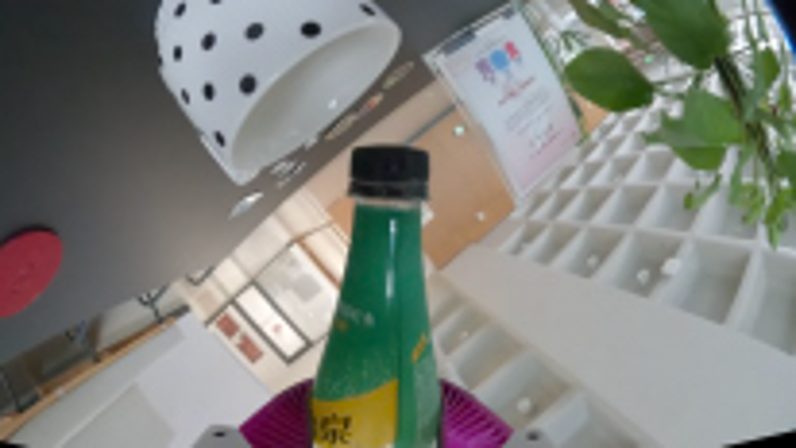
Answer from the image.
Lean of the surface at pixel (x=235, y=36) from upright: 0°
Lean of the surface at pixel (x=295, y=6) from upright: 1°
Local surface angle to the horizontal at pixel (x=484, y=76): 70°
